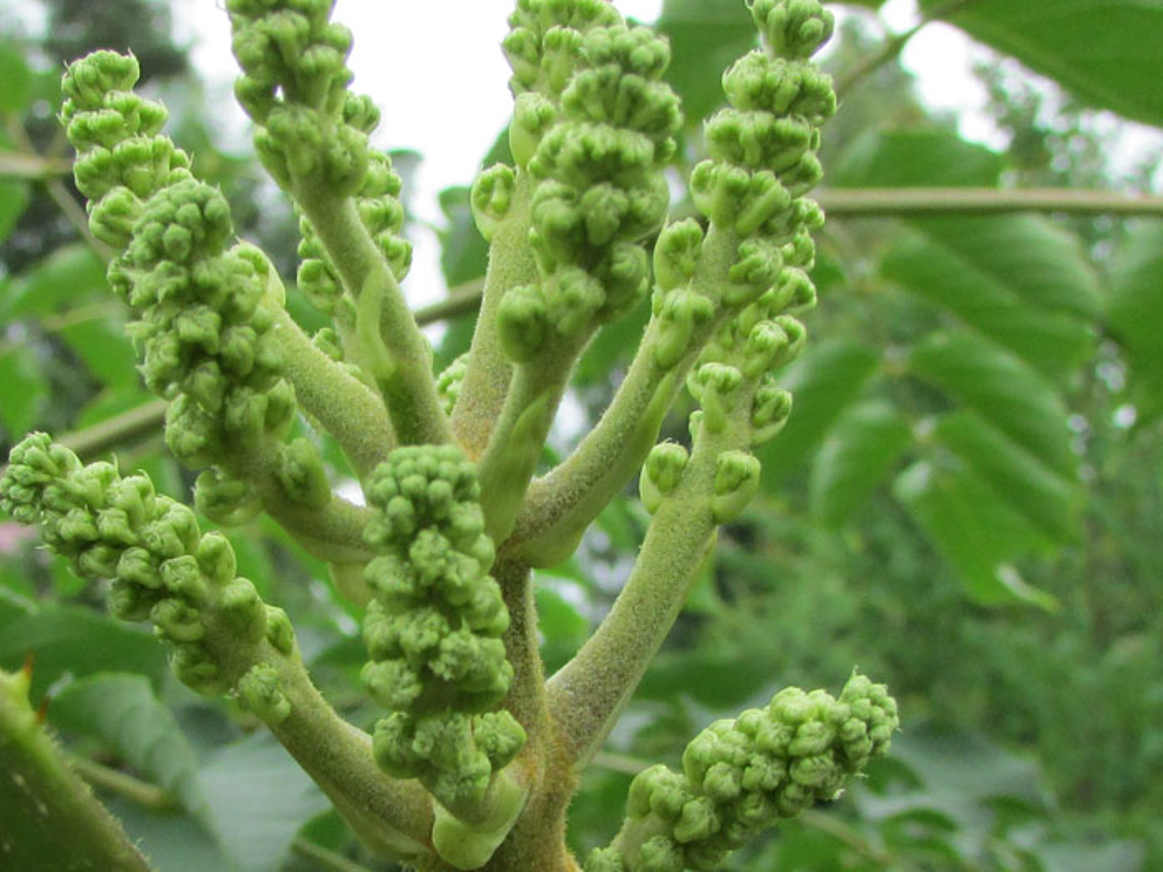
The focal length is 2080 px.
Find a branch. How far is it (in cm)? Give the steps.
Location: (656, 579)
Endpoints: (564, 750), (752, 392)
Span in pixels = sqrt((752 - 564)^2 + (750 - 392)^2) = 404 px
Physical span: about 3.0 cm
Depth = focal length * physical span / span in pixels = 2080 * 3.0 / 404 = 15.4 cm
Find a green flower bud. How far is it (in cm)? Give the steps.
Location: (435, 629)
Endpoints: (415, 446), (455, 813)
Span in pixels = sqrt((455 - 415)^2 + (813 - 446)^2) = 369 px
Physical span: about 2.3 cm
Depth = focal length * physical span / span in pixels = 2080 * 2.3 / 369 = 13.0 cm
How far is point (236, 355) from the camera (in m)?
0.136
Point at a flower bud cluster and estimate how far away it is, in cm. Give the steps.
Location: (183, 282)
Endpoints: (97, 52), (256, 509)
Span in pixels = sqrt((256 - 97)^2 + (509 - 52)^2) = 484 px
Physical span: about 3.2 cm
Depth = focal length * physical span / span in pixels = 2080 * 3.2 / 484 = 13.8 cm
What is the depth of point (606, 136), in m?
0.132
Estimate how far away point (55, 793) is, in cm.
13.2
